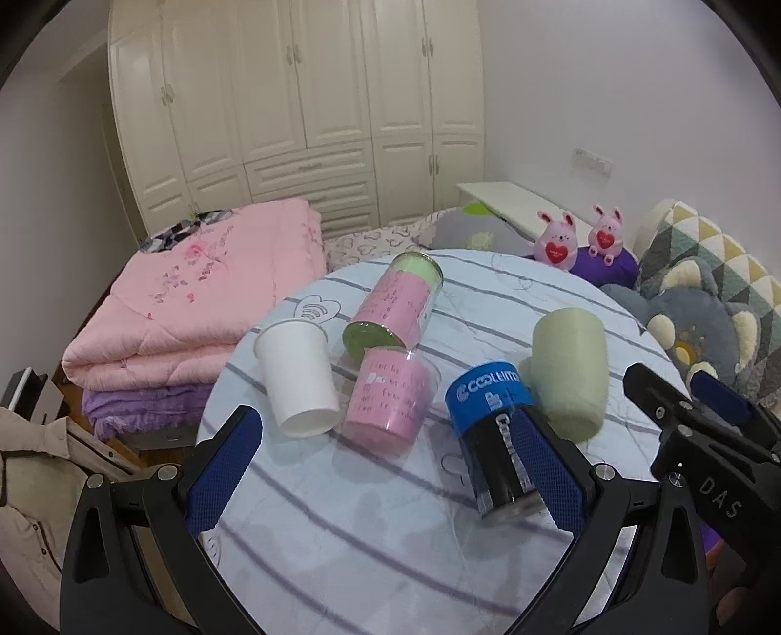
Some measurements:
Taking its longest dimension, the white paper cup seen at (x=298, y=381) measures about 10.1 cm.
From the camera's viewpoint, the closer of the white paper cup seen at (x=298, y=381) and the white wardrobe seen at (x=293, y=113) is the white paper cup.
